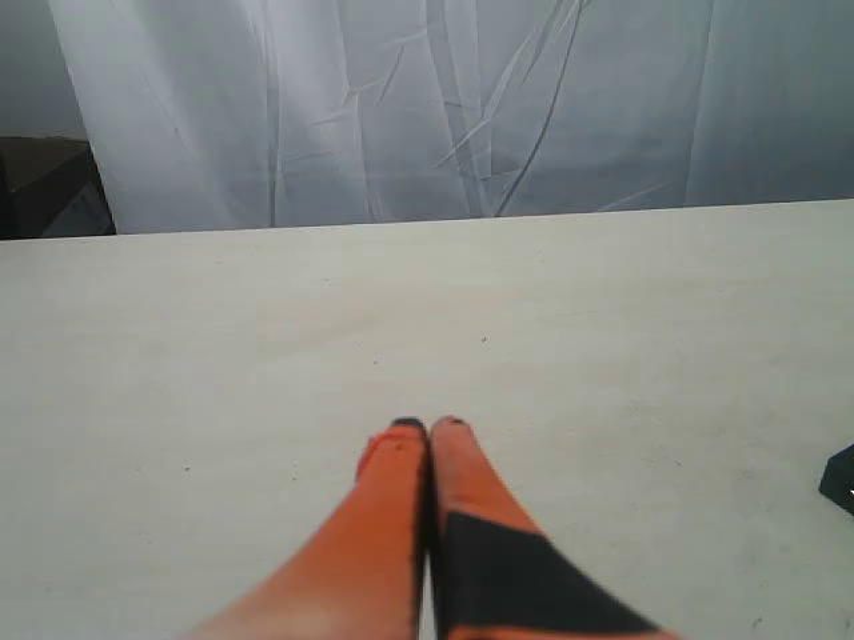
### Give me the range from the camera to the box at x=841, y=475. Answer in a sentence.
Its depth is about 35.0 centimeters.

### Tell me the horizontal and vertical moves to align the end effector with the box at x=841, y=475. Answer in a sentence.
Move 21.8 centimeters to the right and 14.3 centimeters down.

